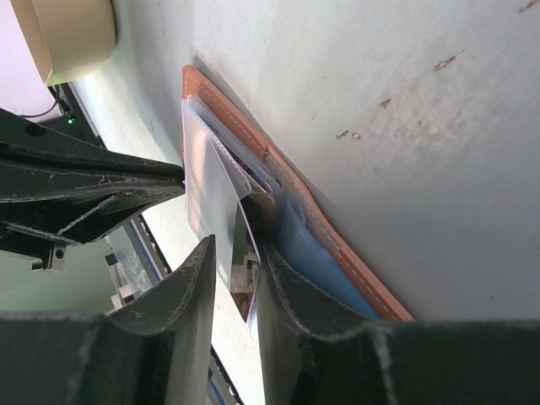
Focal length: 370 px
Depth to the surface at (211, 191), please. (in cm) Roughly 15.6 centimetres.
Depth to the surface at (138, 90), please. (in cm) Roughly 23.2 centimetres.
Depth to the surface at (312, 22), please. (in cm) Roughly 9.1 centimetres.
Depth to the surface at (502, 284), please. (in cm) Roughly 7.6 centimetres.
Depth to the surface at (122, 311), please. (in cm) Roughly 7.4 centimetres.
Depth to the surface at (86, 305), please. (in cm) Roughly 194.8 centimetres.
